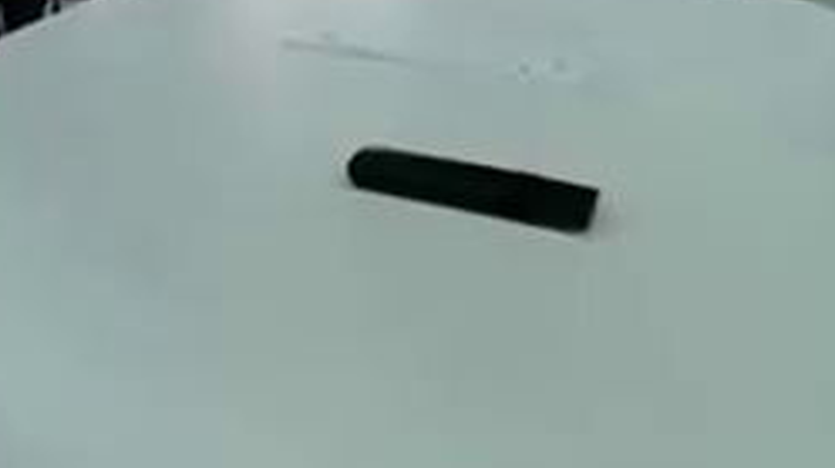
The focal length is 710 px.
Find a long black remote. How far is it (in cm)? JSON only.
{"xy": [499, 193], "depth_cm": 40.9}
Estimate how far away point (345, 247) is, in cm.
37.7
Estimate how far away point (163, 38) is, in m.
0.698
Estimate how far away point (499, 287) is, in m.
0.348
